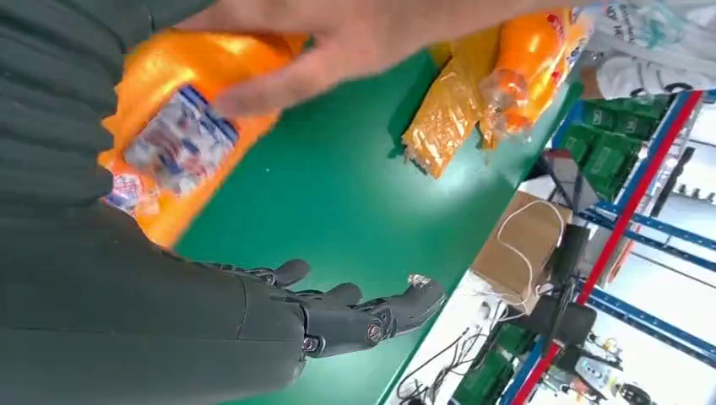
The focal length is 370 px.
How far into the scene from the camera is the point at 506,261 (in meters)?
0.79

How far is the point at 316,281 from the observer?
1.444 ft

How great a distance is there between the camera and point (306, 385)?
53.1cm

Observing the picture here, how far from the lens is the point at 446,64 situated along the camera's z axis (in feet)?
1.45

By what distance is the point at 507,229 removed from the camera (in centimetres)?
80.9

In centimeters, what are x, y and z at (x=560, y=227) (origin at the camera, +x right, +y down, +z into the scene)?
(42.5, 4.7, 76.6)

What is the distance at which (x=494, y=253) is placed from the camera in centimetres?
80.5

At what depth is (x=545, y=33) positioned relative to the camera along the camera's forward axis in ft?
1.47

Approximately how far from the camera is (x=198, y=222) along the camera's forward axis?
0.955 ft
